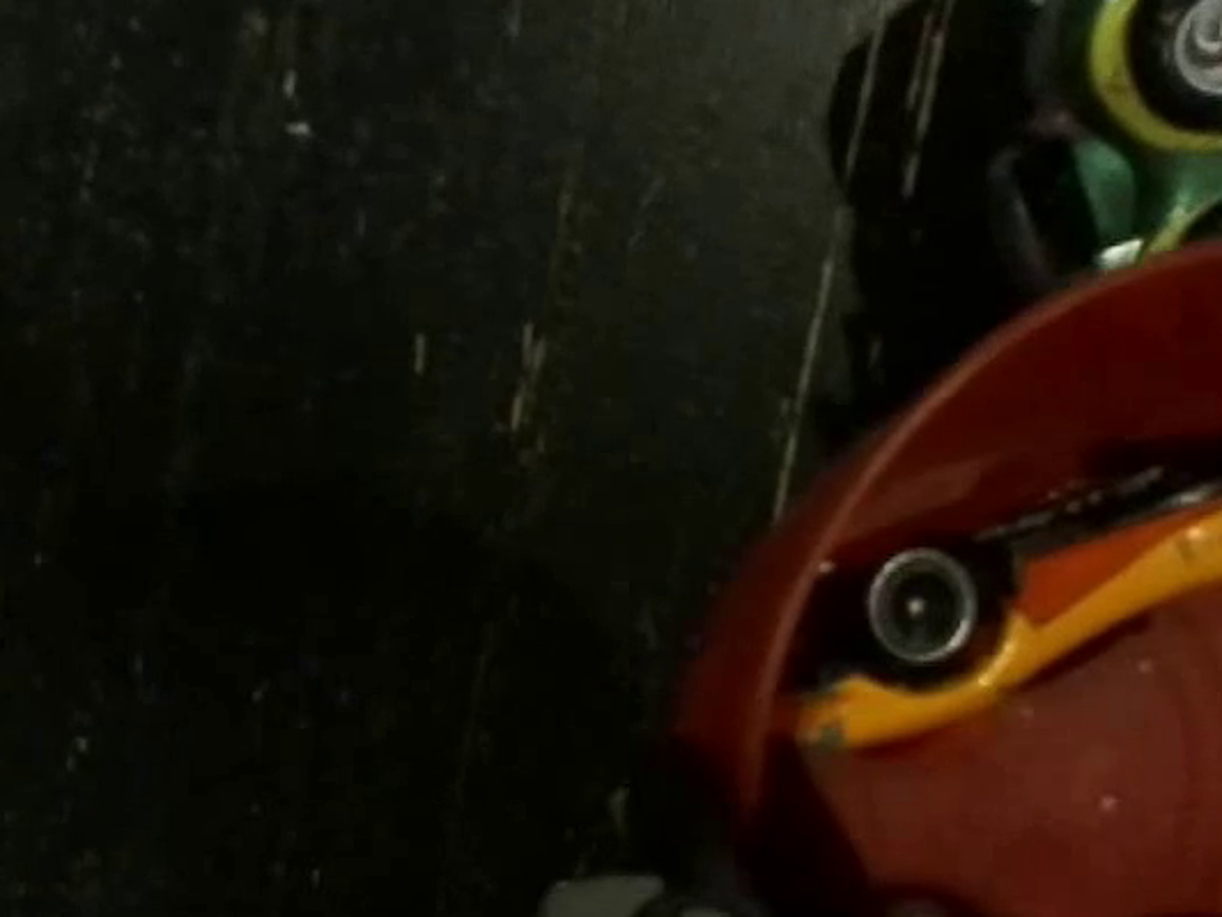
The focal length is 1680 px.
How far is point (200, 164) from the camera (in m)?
0.300
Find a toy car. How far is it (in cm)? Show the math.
Location: (986, 605)
Edges: (1030, 513), (1083, 646)
Apparent size = √((1083 - 1030)² + (646 - 513)²) = 143 px
Real size ≈ 1.6 cm
Depth = focal length × real size / apparent size = 1680 × 1.6 / 143 = 18.8 cm
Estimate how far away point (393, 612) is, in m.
0.322
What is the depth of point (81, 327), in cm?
30.3
